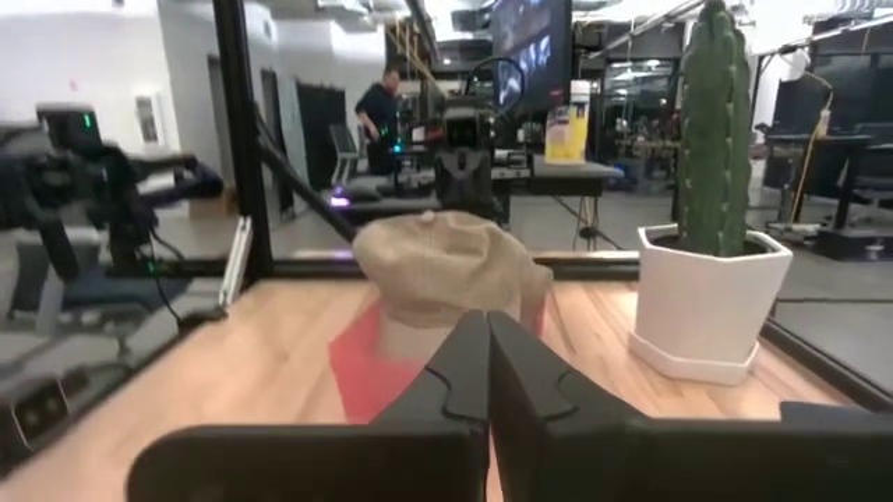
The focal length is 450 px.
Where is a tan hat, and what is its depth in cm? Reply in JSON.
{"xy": [448, 265], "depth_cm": 42.8}
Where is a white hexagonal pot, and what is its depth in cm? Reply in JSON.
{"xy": [708, 294], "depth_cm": 43.1}
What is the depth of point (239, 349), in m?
0.540
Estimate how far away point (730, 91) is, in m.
0.426
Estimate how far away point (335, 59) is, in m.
5.239
